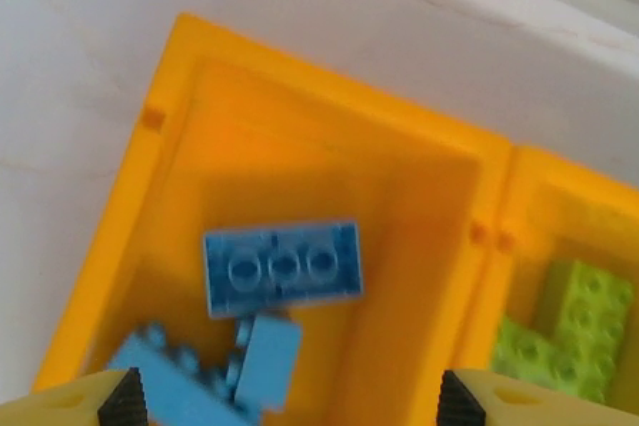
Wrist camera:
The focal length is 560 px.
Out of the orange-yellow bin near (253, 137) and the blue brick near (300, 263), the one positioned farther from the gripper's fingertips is the orange-yellow bin.
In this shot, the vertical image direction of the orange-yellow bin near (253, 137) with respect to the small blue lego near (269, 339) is up.
